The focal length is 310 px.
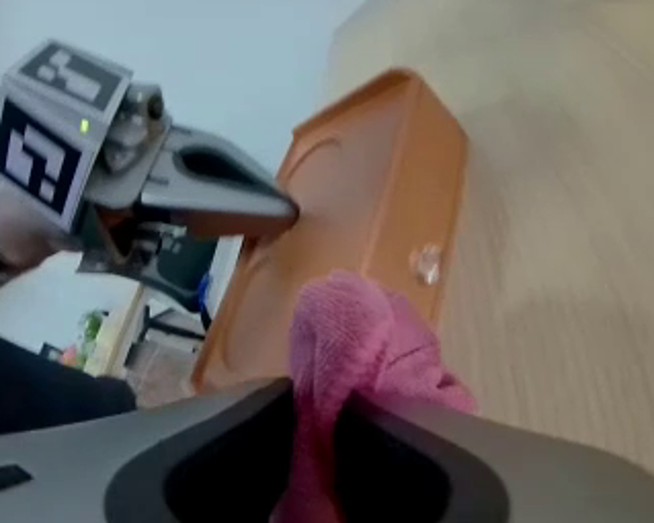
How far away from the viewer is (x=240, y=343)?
20.7 cm

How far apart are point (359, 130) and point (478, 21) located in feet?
0.77

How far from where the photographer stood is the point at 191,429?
2.77 inches

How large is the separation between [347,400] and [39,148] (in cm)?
17.5

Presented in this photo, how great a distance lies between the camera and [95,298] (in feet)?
10.15

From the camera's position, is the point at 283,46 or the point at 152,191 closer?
the point at 152,191

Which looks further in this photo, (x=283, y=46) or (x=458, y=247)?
(x=283, y=46)

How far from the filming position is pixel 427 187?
0.17 metres

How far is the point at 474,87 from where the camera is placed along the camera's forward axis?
23.5 cm

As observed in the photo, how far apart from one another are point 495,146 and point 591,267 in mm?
113

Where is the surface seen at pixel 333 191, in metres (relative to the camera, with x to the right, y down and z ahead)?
(0.004, -0.045, 0.197)

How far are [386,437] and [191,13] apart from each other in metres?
1.11

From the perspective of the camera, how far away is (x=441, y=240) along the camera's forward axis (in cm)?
18.4

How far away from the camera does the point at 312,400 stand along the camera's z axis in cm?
9.5

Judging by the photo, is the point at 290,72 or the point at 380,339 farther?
the point at 290,72

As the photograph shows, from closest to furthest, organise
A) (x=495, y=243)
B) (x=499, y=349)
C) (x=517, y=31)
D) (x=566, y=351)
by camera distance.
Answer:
(x=566, y=351) → (x=499, y=349) → (x=495, y=243) → (x=517, y=31)

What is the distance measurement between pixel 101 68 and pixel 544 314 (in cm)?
28.2

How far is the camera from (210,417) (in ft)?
0.26

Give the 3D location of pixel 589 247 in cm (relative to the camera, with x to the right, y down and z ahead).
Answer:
(13.1, -0.4, 12.8)

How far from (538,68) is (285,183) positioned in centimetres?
23.0

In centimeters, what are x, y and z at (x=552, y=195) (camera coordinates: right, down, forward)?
(12.9, -3.5, 15.2)

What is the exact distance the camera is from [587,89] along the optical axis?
149 millimetres

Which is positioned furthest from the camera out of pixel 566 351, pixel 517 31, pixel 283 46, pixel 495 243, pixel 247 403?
pixel 283 46
